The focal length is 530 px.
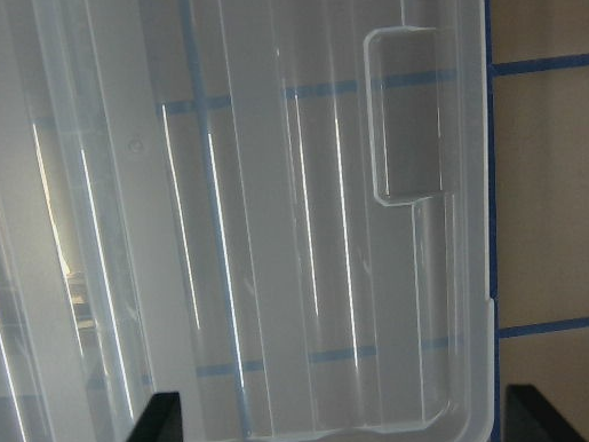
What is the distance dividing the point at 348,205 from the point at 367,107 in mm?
85

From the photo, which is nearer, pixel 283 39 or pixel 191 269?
pixel 283 39

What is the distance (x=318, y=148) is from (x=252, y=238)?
0.10 meters

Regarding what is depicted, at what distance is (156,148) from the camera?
1.449 ft

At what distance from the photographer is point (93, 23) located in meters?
0.42

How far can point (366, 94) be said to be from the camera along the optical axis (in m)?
0.44

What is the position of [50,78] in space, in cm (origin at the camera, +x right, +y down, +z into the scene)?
(-19.4, -11.4, 42.4)

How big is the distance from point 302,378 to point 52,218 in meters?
0.26

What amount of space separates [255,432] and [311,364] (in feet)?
0.28

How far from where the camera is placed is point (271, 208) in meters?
0.46

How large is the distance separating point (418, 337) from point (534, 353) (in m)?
0.12

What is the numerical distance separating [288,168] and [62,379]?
28.0cm

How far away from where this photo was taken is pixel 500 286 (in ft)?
1.60

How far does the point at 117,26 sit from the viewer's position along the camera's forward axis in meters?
0.42

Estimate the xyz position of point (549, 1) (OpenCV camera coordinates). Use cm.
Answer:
(20.8, -17.9, 42.7)

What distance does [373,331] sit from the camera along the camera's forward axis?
19.35 inches

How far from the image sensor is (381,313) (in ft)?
1.60

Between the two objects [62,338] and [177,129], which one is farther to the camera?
[62,338]

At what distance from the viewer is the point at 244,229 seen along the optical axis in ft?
1.52

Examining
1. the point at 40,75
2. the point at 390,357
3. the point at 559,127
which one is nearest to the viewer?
the point at 40,75

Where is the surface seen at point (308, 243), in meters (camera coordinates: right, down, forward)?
(0.012, 0.020, 0.468)

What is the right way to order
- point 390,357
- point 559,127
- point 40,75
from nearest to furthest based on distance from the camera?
point 40,75
point 559,127
point 390,357

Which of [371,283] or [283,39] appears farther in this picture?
[371,283]
